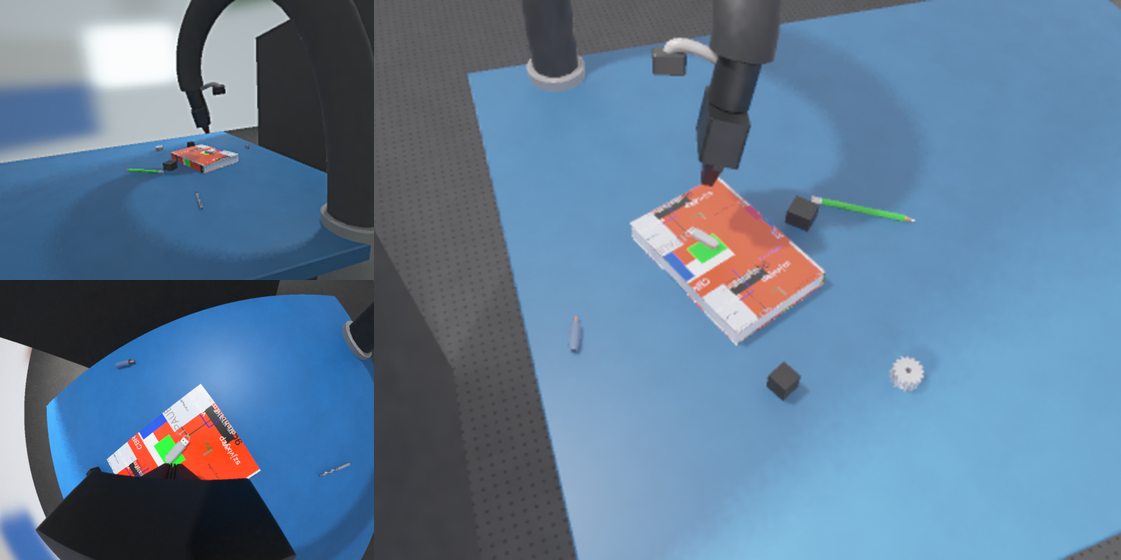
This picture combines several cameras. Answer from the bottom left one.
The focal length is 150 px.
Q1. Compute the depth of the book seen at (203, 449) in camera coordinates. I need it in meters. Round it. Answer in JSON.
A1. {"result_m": 0.20}

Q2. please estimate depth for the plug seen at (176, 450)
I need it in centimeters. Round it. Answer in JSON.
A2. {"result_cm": 20}

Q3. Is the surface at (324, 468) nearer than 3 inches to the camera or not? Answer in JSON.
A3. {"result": false}

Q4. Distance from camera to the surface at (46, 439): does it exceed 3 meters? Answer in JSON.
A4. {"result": false}

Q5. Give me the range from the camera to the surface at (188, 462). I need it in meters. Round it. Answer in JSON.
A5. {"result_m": 0.21}

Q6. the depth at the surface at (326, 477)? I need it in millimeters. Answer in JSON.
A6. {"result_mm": 169}

